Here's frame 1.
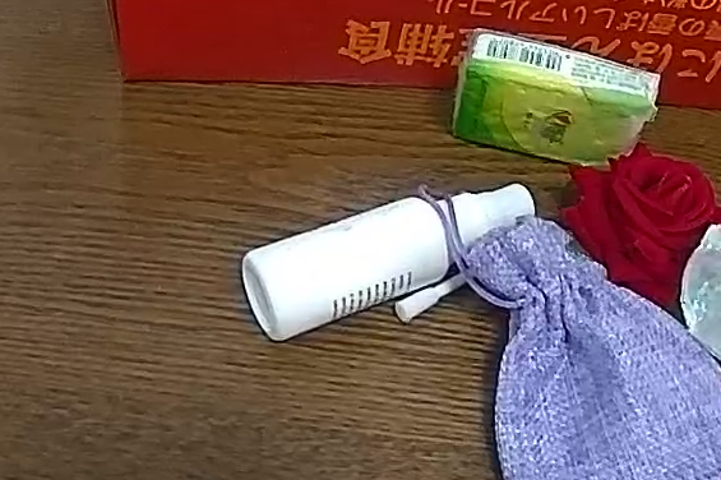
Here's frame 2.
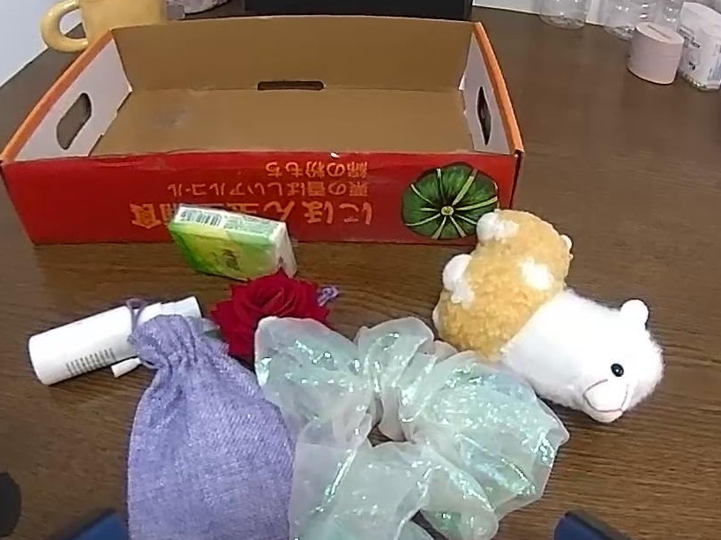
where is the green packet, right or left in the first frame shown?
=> Right
